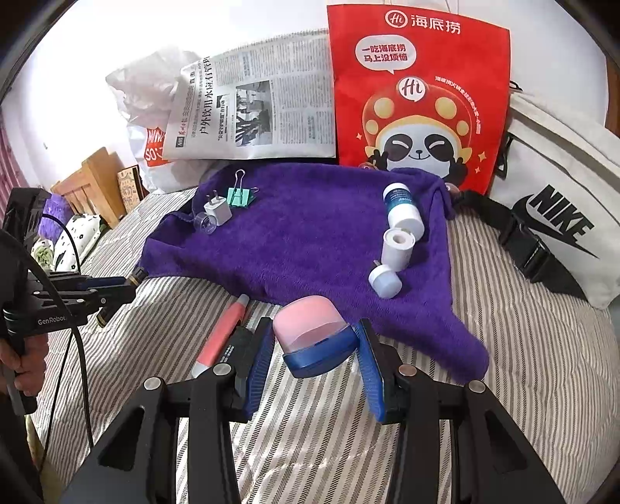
Q: What's nearer the camera in this picture, pixel [349, 448] or pixel [294, 207]?
A: pixel [349, 448]
Q: How far away does pixel [422, 145] sit from the point where this was shot in m? Just the number.
A: 0.256
Q: Given pixel [116, 282] and pixel [411, 97], return the one farther from the camera.
A: pixel [411, 97]
Q: What's the distance from my viewpoint to pixel [182, 336] in m? Just the number.
A: 0.193
